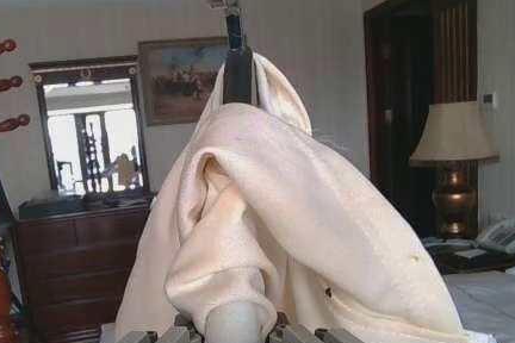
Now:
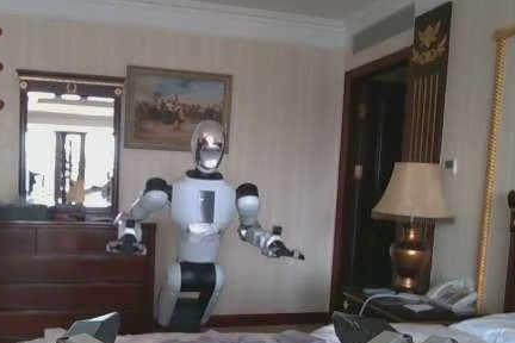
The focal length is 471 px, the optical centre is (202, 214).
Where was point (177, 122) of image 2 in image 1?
[195, 92]
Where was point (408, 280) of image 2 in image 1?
[455, 225]
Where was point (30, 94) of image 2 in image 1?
[46, 87]
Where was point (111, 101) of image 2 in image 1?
[126, 81]
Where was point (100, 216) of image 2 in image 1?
[133, 198]
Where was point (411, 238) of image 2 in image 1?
[455, 182]
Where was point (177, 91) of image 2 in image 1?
[190, 60]
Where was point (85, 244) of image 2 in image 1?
[122, 229]
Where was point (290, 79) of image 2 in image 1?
[306, 29]
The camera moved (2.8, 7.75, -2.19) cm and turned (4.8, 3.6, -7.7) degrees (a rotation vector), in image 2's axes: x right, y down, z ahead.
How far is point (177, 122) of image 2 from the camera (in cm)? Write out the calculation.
Same point in image 1: (195, 92)
Lens distortion: small
With the camera's turn undone = (195, 92) rotated by (-4.8, -3.6, 7.7) degrees = (179, 131)
Shift in y = 131 - 122 = 9 px, too small to triangulate
Estimated depth: about 359.7 cm
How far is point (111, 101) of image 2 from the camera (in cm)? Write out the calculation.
Same point in image 1: (126, 81)
Lens distortion: small
With the camera's turn undone = (126, 81) rotated by (-4.8, -3.6, 7.7) degrees = (113, 111)
Shift in y = 111 - 101 = 10 px
Pixels from centre = 111 - 214 = -103 px
Depth = (focal length * move down - pixels from centre * move ahead) / shift = (471 * 7.75 - (-103) * (-2.19)) / 10 = (3650.25 - 225.57) / 10 = 3424.68 / 10 = 342.5 cm
